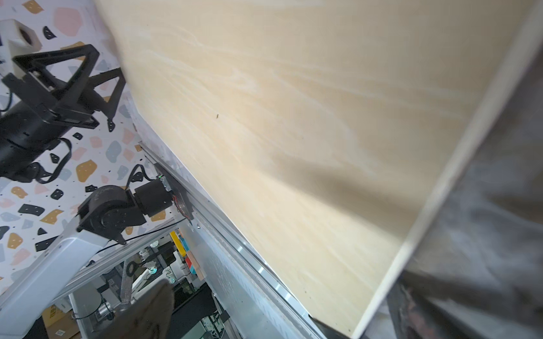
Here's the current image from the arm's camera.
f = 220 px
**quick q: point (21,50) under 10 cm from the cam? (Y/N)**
N

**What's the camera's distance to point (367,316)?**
11.6 cm

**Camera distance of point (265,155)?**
11.5 cm

